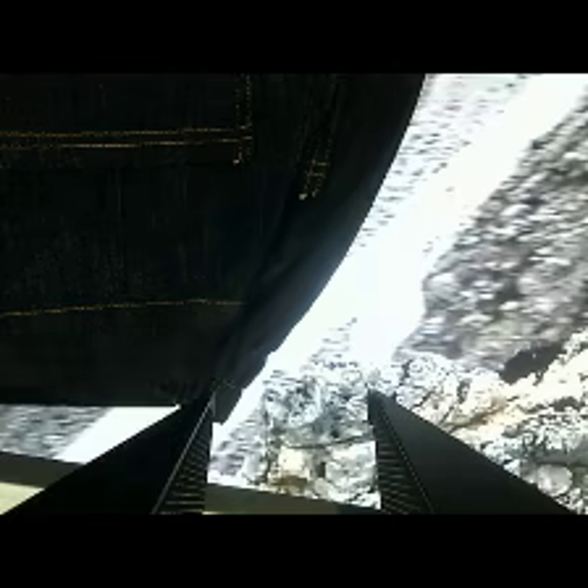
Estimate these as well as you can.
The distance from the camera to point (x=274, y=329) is 32.5 centimeters.
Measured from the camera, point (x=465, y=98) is 30.8 centimeters away.
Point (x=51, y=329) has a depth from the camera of 34.3 centimeters.
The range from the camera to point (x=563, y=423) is 30.9 centimeters.
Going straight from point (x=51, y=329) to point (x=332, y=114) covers 18.7 centimeters.
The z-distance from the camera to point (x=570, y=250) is 30.9 centimeters.
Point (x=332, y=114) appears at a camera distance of 29.2 centimeters.
